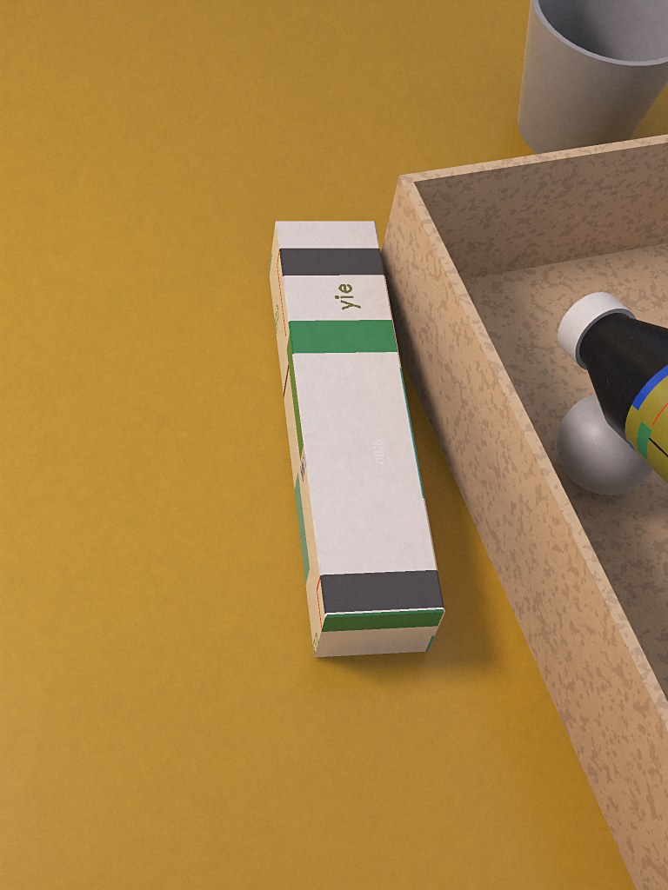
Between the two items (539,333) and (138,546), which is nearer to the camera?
(138,546)

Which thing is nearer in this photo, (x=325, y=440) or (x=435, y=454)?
(x=325, y=440)

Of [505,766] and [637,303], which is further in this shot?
[637,303]

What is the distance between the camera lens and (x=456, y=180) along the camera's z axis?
56.8 centimetres

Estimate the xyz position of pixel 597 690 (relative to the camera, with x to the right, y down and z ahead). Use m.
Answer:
(0.094, 0.087, 0.478)

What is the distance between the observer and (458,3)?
74.9 centimetres

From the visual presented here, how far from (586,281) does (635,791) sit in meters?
0.264

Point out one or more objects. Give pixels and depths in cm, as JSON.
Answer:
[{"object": "box", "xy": [351, 444], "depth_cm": 53.0}]

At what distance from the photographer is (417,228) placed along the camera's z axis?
0.553 metres

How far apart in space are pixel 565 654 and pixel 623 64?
0.926 feet

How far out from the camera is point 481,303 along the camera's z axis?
24.53 inches

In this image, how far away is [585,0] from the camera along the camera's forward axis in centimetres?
67.6

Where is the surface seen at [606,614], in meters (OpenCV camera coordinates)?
(0.093, 0.058, 0.460)

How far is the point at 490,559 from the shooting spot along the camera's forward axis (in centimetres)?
54.9

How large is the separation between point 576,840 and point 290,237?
276 mm

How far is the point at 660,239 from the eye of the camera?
0.656 meters

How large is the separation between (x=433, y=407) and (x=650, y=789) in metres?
0.192

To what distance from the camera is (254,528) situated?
544mm
